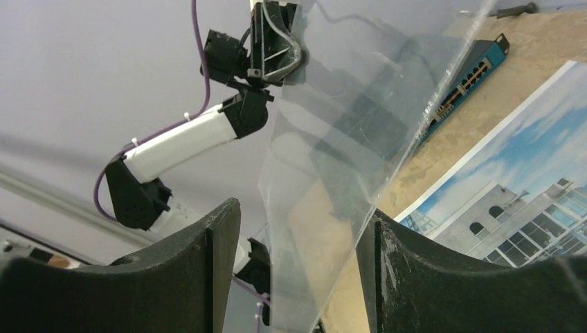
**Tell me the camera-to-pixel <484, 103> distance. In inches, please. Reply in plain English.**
I'd say 21.5 in.

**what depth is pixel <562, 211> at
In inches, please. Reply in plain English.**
I'd estimate 14.1 in.

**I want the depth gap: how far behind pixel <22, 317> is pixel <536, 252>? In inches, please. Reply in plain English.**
by 12.6 in

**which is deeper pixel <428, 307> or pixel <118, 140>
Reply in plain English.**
Pixel <118, 140> is deeper.

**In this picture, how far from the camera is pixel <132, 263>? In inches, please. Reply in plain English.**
Around 2.7 in.

